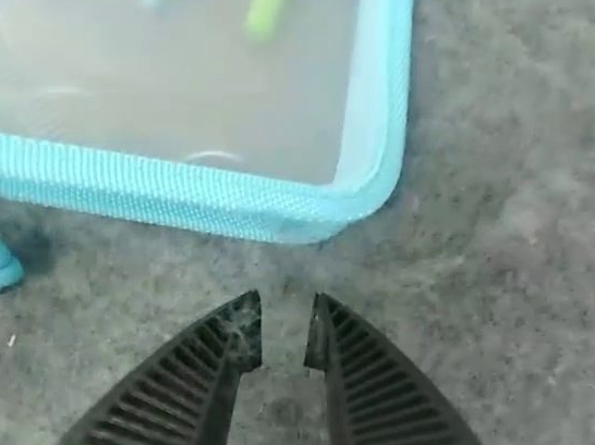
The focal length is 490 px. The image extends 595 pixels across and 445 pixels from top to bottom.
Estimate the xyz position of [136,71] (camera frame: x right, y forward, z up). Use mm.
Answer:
(-49, 149, 46)

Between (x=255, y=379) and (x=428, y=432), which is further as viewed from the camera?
(x=255, y=379)

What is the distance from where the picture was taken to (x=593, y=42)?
0.179 metres

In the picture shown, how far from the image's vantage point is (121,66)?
0.487ft

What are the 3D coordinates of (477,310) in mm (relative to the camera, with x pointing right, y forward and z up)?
(56, 155, -27)

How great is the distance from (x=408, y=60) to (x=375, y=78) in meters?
0.012

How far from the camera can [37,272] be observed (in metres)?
0.135

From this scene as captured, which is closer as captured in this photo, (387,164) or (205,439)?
(205,439)

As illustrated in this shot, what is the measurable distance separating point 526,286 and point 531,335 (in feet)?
0.050

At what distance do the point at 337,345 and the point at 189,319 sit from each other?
4.9 centimetres

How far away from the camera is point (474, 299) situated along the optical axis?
0.510 feet

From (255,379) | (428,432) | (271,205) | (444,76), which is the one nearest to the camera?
(428,432)

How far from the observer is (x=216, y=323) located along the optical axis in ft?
0.379

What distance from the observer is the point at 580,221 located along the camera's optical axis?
16.6 cm

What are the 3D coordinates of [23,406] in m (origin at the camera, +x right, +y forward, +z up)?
(-0.072, 0.129, -0.049)

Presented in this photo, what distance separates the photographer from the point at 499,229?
16.1 cm

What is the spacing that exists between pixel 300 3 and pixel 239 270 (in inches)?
3.51

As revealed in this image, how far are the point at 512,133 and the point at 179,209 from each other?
0.113 meters

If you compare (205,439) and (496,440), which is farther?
(496,440)

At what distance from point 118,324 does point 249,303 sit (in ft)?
0.136

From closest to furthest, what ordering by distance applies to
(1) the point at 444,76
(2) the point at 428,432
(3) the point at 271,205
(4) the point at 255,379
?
(2) the point at 428,432 < (3) the point at 271,205 < (4) the point at 255,379 < (1) the point at 444,76

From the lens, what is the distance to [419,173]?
0.160 metres

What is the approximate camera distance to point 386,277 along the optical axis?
152mm
